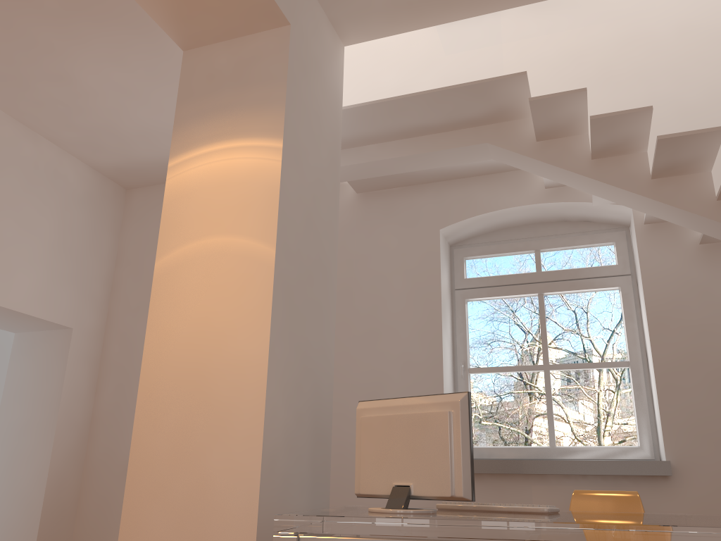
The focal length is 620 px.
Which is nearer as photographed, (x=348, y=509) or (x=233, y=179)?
(x=348, y=509)

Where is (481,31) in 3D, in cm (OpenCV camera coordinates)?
(97, -191, 500)

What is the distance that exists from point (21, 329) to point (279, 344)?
3.44 meters

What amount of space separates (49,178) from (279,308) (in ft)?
10.6

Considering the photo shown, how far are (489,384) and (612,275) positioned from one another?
7.09 ft

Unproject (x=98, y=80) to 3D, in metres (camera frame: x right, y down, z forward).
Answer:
(-1.77, -1.28, 4.22)

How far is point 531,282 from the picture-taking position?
180 inches

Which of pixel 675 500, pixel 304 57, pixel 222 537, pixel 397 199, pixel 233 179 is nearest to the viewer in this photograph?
pixel 222 537

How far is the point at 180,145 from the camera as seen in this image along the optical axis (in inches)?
122

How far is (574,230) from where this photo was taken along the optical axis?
459cm

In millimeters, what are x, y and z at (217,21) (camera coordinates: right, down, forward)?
(-704, -1230, 3085)

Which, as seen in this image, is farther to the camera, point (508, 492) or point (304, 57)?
point (508, 492)

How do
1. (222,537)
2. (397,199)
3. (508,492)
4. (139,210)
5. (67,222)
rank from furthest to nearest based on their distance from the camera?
(139,210)
(67,222)
(397,199)
(508,492)
(222,537)

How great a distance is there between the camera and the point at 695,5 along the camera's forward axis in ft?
14.6

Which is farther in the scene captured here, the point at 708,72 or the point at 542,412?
the point at 542,412

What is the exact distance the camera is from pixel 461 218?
4.55 m

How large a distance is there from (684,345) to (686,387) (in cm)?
25

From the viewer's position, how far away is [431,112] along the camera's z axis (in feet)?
12.6

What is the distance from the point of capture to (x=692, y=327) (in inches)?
150

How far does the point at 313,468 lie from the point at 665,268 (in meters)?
2.58

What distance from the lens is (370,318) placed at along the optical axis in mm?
4548

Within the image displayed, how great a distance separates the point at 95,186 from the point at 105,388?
174cm

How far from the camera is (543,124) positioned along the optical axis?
11.9ft
